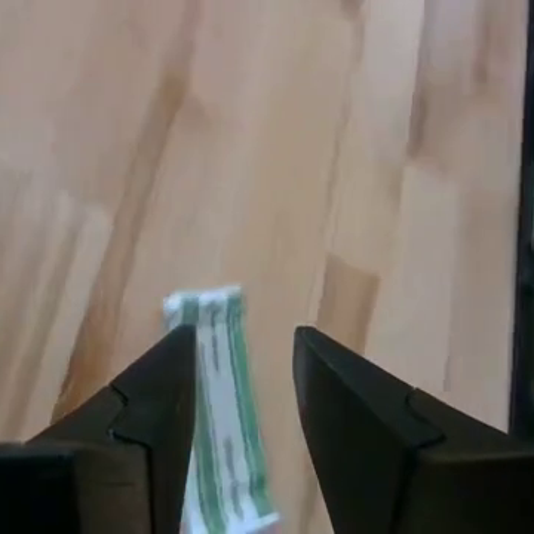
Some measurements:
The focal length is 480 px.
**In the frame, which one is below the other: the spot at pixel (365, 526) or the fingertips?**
the spot at pixel (365, 526)

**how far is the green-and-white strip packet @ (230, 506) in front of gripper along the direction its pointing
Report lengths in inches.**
1.5 inches

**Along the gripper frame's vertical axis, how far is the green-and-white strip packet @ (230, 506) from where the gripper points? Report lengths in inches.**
down by 3.4 inches

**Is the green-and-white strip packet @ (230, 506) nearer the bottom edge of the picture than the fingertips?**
yes

